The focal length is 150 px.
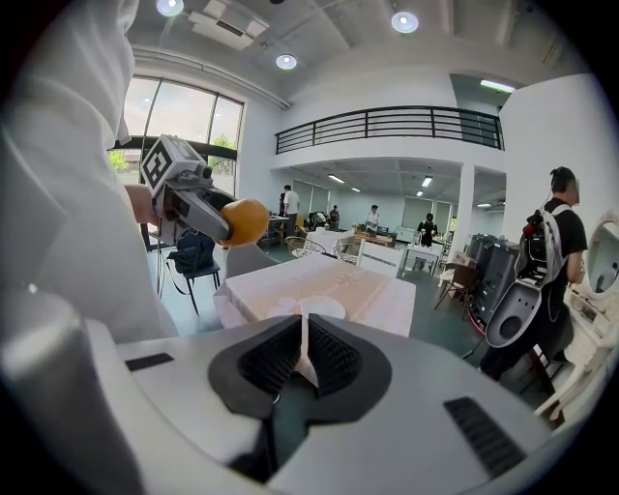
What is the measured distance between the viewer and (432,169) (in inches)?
115.36

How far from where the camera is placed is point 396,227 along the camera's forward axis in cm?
543.7

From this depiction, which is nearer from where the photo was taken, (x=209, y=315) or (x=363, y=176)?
(x=209, y=315)

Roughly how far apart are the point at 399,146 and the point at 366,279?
3.307 meters

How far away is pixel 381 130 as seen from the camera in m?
2.698

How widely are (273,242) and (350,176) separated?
3.668 meters

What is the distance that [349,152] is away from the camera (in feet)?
10.360

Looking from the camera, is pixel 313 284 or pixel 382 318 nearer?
pixel 382 318

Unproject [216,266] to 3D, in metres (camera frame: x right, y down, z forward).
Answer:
(-1.030, 0.238, 1.465)

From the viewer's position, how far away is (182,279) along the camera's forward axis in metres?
1.827

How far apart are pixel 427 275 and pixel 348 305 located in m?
3.332

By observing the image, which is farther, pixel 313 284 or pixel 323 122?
pixel 323 122

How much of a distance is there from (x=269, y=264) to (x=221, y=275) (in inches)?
62.53

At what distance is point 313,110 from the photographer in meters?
3.554

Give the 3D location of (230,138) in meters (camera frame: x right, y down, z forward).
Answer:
(-2.412, -3.287, 3.623)

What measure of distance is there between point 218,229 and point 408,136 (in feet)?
12.702

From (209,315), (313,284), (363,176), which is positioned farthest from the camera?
(363,176)

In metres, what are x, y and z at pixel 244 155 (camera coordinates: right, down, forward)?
(-1.979, -2.758, 3.871)

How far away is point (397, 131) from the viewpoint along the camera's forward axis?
8.279 feet

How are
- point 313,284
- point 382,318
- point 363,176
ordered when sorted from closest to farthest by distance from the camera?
point 382,318, point 313,284, point 363,176

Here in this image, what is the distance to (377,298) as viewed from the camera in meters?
0.581

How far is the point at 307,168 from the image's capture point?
16.768ft

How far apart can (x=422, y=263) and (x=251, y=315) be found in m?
4.029
